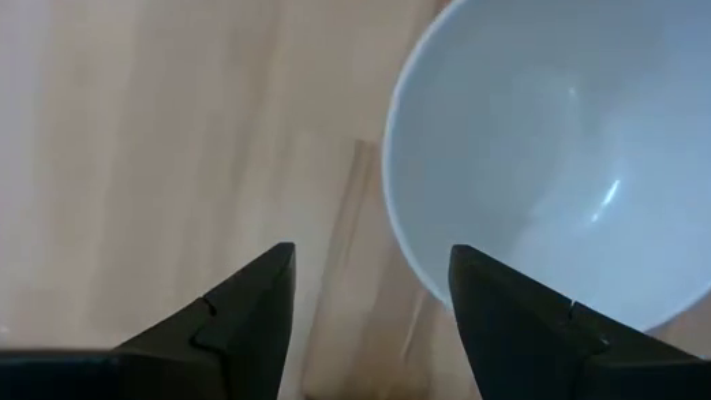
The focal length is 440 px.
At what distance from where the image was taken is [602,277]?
0.669 feet

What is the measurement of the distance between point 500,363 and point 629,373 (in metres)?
0.033

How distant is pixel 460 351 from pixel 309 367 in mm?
86

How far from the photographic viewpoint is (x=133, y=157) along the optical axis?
0.222 meters

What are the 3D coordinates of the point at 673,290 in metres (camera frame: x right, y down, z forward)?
(0.133, 0.038, 0.190)

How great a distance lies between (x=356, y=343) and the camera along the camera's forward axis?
0.816ft

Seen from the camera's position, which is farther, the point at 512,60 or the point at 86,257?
the point at 86,257

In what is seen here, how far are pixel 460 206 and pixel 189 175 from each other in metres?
0.137

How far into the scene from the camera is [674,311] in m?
0.187

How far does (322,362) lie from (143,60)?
186 mm

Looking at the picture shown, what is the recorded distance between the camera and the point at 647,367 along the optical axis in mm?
48

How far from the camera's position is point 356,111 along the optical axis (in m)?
0.225

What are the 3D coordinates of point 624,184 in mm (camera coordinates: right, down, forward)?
(125, -7, 208)

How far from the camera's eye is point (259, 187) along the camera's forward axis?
0.229 meters

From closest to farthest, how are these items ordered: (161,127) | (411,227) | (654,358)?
(654,358)
(411,227)
(161,127)

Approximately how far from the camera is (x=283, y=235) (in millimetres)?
234

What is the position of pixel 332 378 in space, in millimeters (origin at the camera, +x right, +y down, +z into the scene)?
(-13, 101, 252)

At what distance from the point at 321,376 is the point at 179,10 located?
207mm

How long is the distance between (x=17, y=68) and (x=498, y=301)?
247 millimetres

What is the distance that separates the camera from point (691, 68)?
0.174m

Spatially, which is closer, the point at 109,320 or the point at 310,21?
the point at 310,21

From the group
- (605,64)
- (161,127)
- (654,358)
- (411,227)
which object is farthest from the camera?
(161,127)

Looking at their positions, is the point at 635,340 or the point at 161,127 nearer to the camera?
the point at 635,340
